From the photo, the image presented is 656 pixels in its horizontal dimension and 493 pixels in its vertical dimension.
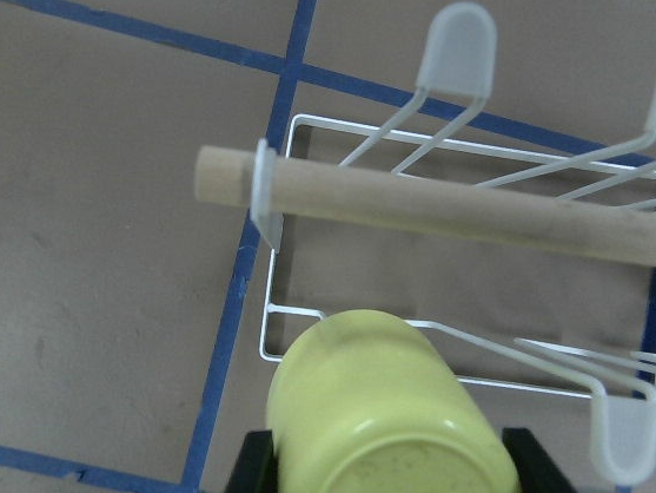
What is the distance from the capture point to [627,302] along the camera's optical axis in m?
0.304

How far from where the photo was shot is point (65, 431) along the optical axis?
29.0cm

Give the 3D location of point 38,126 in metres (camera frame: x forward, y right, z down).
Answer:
(0.299, -0.155, -0.064)

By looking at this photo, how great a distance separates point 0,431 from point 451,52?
28.9 centimetres

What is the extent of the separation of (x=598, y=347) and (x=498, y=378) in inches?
2.37

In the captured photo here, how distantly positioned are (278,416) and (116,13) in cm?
25.0

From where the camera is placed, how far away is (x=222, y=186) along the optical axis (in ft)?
0.419

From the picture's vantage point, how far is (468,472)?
0.121 m

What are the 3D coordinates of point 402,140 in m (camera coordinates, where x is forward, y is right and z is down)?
(0.304, 0.041, -0.058)

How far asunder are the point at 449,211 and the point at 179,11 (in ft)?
0.791

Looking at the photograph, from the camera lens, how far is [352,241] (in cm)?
30.0

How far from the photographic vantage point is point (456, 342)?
0.299 meters

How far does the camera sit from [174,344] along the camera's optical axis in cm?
29.5

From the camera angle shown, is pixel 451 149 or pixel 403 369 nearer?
pixel 403 369

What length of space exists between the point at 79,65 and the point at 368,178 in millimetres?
240

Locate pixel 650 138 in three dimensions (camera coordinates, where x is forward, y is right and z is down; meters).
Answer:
(0.154, 0.093, -0.031)

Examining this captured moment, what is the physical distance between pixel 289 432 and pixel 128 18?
0.841 ft

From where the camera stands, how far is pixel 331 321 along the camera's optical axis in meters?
0.192

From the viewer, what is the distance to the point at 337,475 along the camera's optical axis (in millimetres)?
120

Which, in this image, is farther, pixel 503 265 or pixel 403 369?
pixel 503 265
